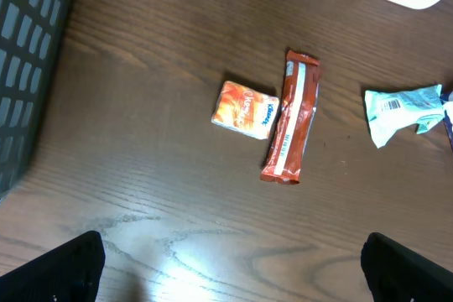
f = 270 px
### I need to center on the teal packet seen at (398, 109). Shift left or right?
Right

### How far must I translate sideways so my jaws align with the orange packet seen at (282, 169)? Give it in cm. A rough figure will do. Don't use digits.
Seven centimetres to the right

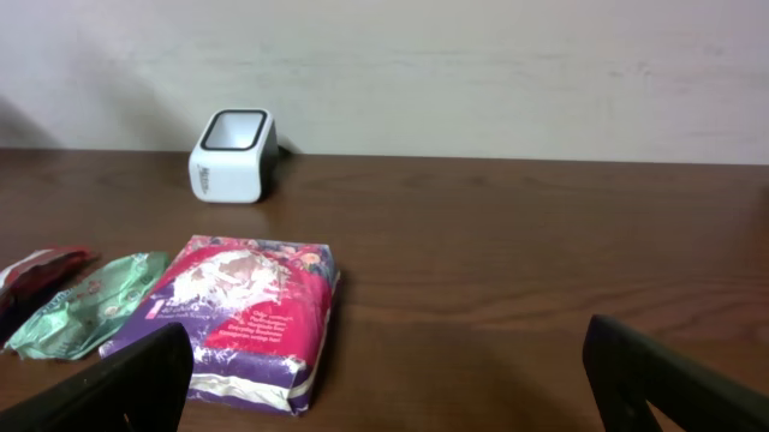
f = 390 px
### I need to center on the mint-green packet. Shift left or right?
Left

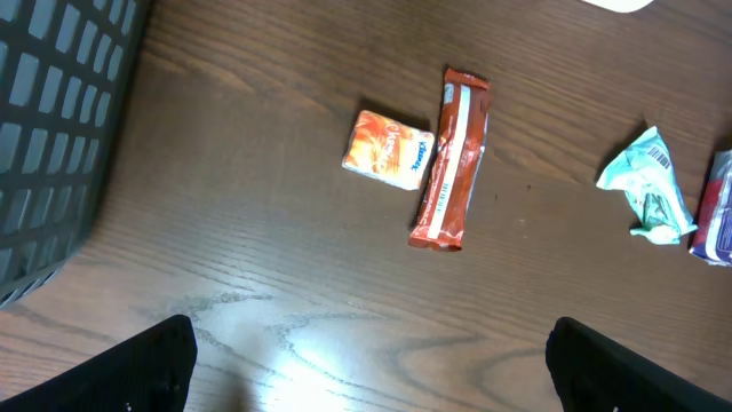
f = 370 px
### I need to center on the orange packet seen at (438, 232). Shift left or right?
Right

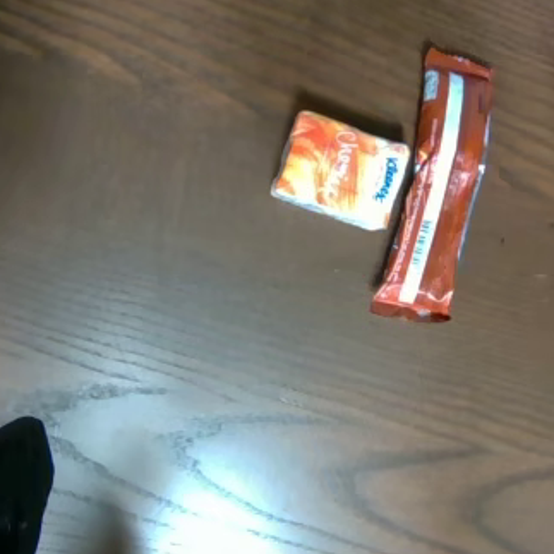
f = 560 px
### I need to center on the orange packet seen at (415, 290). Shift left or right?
Right

